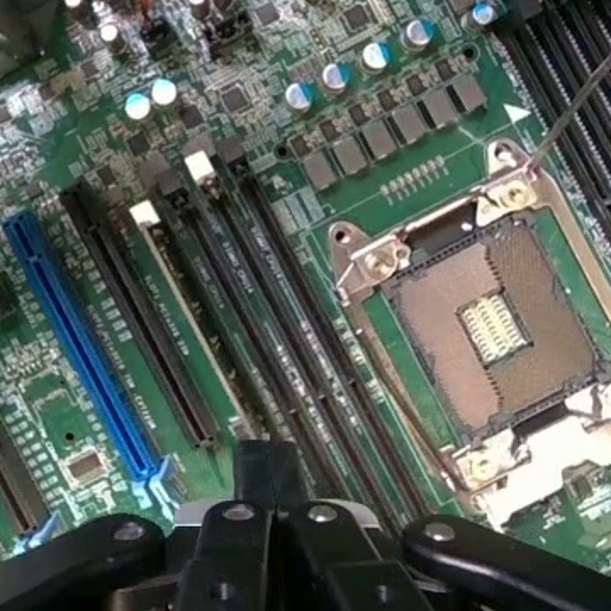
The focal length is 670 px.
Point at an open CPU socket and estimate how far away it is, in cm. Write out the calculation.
Pixel: (504, 326)
Opposite edges: (432, 211), (570, 471)
Size in pixels = √((570 - 432)² + (471 - 211)²) = 294 px
Physical size ≈ 8.8 cm
Distance = focal length × physical size / size in pixels = 670 × 8.8 / 294 = 20.1 cm
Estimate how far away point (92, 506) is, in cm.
21.6
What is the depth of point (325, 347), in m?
0.208
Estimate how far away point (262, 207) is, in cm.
20.8
